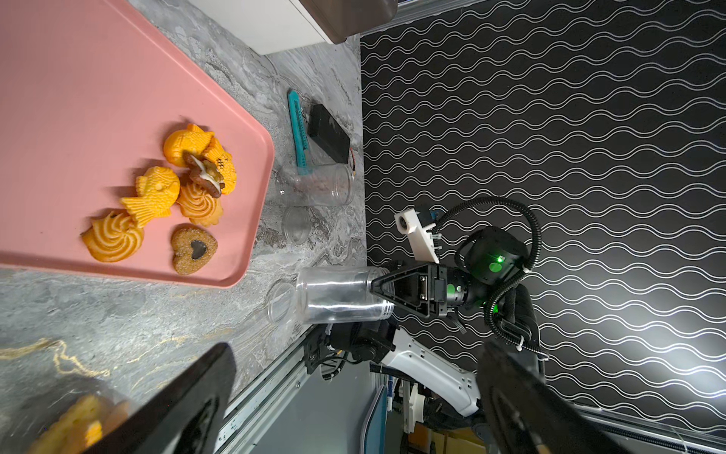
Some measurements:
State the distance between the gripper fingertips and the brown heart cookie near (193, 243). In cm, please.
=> 26.4 cm.
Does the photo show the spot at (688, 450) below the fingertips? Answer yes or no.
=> Yes.
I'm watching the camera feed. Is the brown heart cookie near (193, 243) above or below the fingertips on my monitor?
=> Above.
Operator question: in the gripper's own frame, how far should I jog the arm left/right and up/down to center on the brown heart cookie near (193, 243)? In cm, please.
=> Left: 18.4 cm; down: 6.7 cm.
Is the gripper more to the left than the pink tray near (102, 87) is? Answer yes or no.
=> No.
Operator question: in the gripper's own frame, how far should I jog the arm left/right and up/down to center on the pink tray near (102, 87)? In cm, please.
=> Left: 21.8 cm; up: 8.1 cm.
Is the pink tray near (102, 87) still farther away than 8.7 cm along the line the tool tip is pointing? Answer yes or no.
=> Yes.
